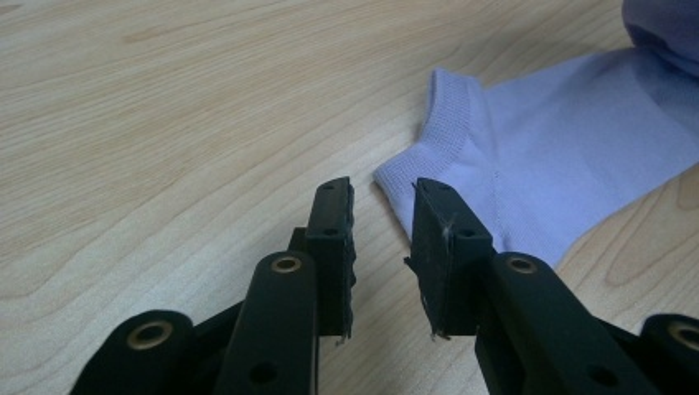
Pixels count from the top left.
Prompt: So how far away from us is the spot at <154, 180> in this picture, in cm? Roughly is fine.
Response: 14 centimetres, roughly.

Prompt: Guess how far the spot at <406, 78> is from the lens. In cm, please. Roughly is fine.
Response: I'd say 18 centimetres.

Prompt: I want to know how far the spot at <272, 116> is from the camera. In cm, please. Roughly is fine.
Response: About 16 centimetres.

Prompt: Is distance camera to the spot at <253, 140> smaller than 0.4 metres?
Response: yes

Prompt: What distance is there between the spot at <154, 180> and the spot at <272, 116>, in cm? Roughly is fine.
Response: About 6 centimetres.

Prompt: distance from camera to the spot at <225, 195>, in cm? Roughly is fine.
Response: It's 14 centimetres away.

